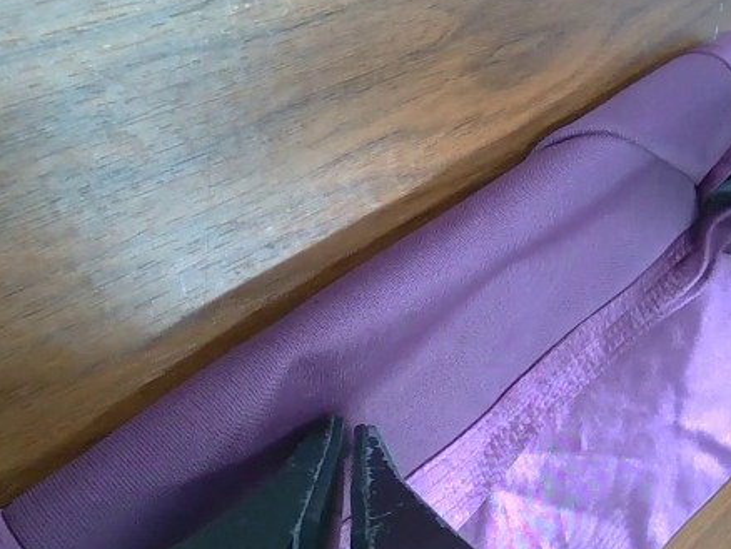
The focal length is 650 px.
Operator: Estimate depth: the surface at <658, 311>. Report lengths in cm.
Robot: 21.6 centimeters.
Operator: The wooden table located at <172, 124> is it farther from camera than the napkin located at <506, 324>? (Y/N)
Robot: N.
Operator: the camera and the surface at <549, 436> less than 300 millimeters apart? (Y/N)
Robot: Y.
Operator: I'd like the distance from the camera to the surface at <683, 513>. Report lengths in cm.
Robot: 23.9 centimeters.
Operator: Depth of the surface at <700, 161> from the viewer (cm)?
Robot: 20.7 centimeters.
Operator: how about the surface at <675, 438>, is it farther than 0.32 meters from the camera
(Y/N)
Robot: N.
